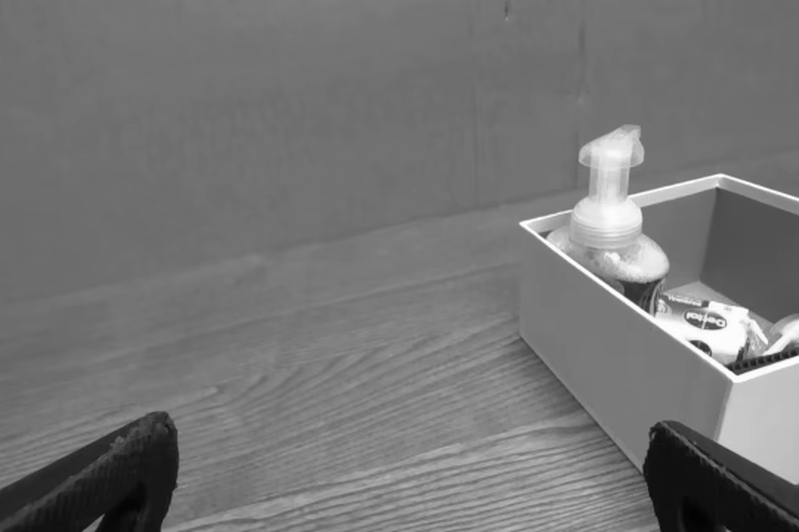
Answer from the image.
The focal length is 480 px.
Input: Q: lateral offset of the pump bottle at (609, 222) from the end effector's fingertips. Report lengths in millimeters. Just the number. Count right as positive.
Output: 117
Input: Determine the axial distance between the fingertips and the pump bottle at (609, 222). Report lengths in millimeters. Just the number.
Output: 199
